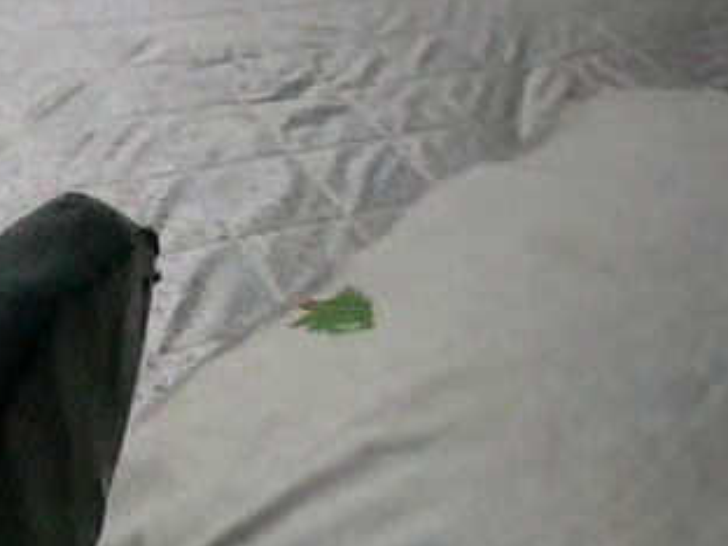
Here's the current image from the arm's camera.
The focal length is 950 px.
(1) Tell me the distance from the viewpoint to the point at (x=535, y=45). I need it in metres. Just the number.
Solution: 0.992
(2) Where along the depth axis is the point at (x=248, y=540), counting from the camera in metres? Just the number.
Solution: 0.388
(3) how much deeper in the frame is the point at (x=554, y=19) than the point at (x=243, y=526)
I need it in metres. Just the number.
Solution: 0.657
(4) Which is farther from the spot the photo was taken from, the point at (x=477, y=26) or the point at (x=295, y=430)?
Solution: point at (x=477, y=26)
